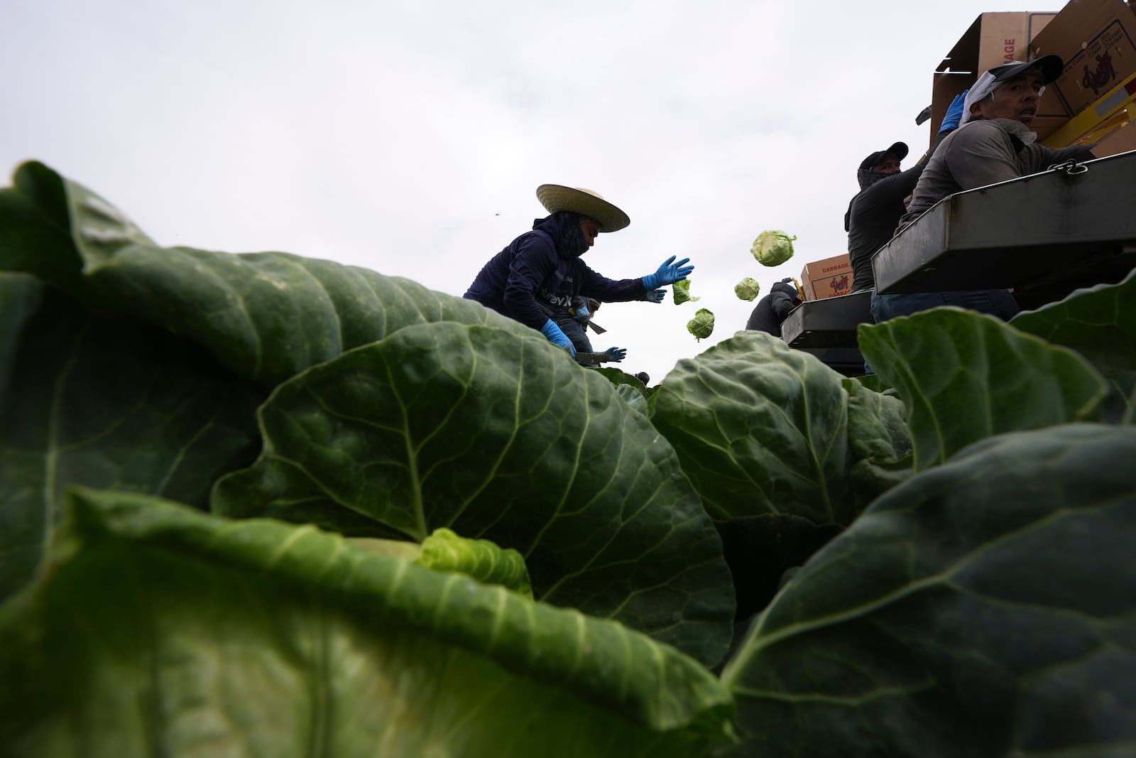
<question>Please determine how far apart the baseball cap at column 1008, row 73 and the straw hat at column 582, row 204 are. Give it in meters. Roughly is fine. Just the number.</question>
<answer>1.4</answer>
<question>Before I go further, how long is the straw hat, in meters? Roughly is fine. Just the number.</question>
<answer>0.4</answer>
